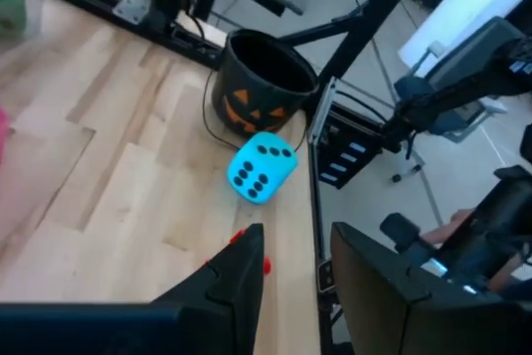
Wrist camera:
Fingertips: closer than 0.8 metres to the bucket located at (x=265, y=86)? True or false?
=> true
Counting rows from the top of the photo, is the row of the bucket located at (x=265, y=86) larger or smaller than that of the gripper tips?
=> Smaller.
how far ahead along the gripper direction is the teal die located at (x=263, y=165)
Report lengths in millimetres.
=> 349 millimetres forward.
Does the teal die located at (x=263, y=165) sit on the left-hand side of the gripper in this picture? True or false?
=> true
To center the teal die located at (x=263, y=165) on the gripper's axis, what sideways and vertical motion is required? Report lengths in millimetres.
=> 23 millimetres left; 86 millimetres down.
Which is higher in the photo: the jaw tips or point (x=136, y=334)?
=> The jaw tips.
